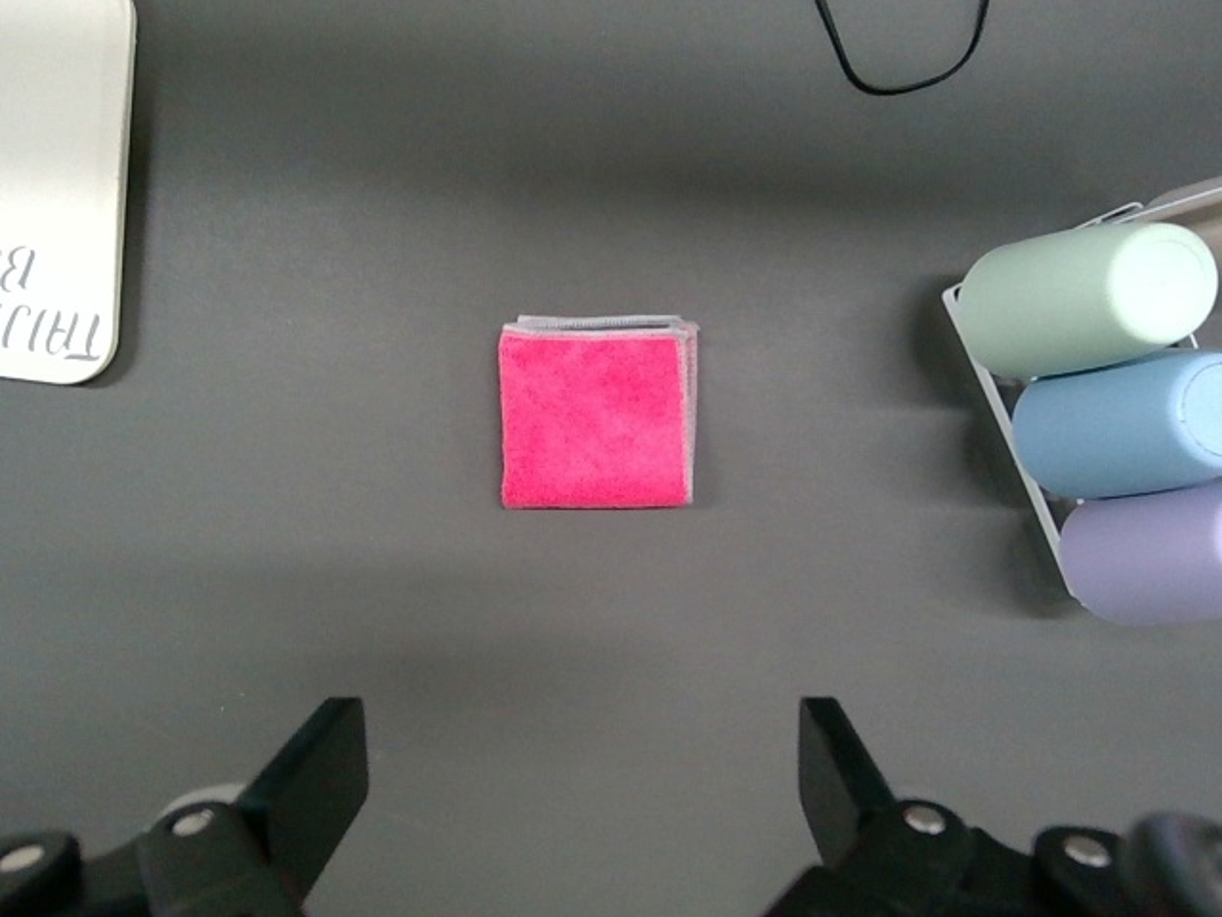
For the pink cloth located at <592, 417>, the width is 0.122 m.
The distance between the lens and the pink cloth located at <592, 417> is 0.462 m.
